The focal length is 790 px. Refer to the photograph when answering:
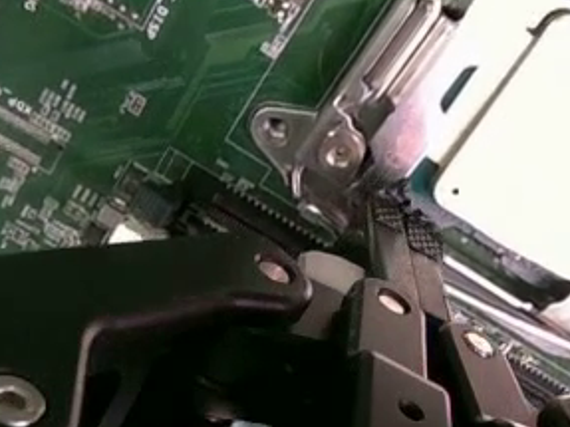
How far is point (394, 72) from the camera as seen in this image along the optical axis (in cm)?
14.4

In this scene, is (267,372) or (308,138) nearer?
(267,372)

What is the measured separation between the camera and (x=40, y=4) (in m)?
0.15

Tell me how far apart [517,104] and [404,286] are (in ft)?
0.14

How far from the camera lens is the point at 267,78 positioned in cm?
15.4

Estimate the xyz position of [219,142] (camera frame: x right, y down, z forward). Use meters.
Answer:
(-0.013, -0.014, 0.160)

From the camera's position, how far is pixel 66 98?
160 millimetres

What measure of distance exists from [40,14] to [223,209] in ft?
0.16

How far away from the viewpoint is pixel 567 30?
136 millimetres

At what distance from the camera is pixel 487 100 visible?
0.470ft

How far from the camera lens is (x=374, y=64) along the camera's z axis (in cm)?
14.4

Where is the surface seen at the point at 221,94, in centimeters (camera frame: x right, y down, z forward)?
(-1.2, -2.3, 15.6)

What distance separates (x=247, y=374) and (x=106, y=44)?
0.08 m

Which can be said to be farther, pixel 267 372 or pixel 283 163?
pixel 283 163

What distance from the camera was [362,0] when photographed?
14.6 centimetres

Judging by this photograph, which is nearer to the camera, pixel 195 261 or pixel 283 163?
pixel 195 261

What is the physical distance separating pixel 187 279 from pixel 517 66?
0.245ft

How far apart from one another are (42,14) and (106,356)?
0.09 m

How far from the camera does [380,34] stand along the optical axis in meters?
0.14

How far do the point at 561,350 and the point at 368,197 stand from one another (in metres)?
0.06

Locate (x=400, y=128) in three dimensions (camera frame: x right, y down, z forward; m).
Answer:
(0.021, -0.016, 0.147)
